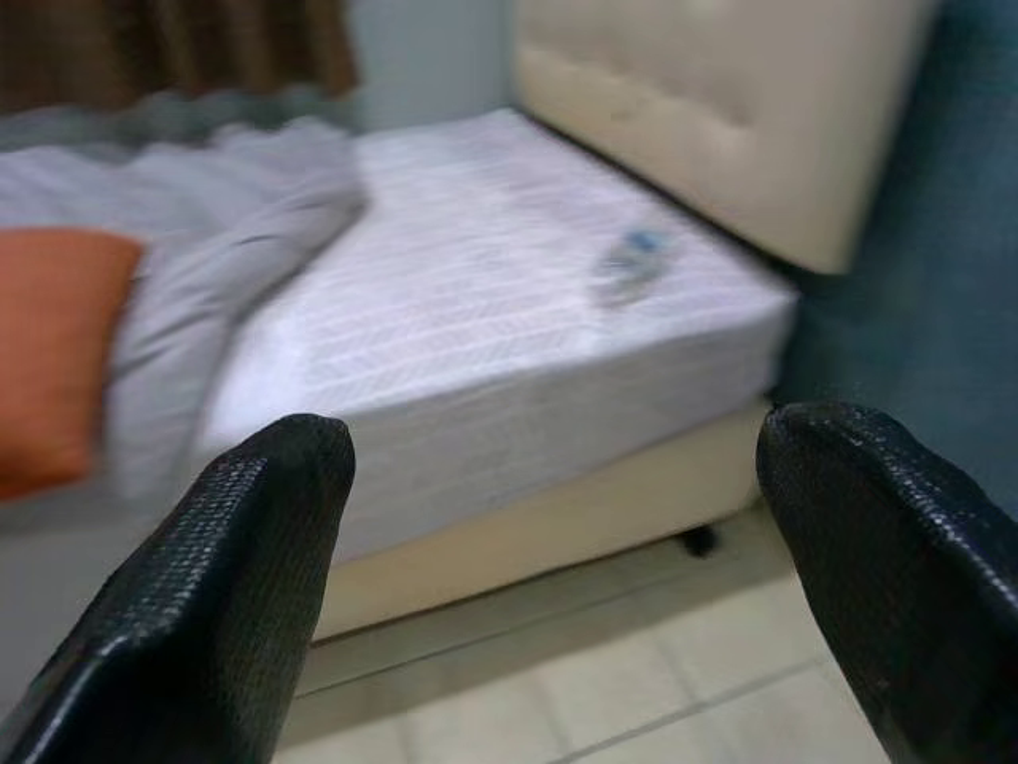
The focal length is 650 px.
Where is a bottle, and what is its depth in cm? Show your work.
Position in the image: (638, 261)
Edge pixels: (615, 246), (651, 284)
Apparent span = sqrt((651 - 615)**2 + (284 - 246)**2) = 52 px
Actual span ~ 6.8 cm
Distance from the camera = focal length * actual span / apparent span = 650 * 6.8 / 52 = 85.0 cm
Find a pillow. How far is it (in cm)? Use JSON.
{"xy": [43, 401], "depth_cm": 47.6}
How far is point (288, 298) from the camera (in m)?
0.810
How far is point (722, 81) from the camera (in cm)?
79.5
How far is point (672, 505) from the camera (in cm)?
92.0
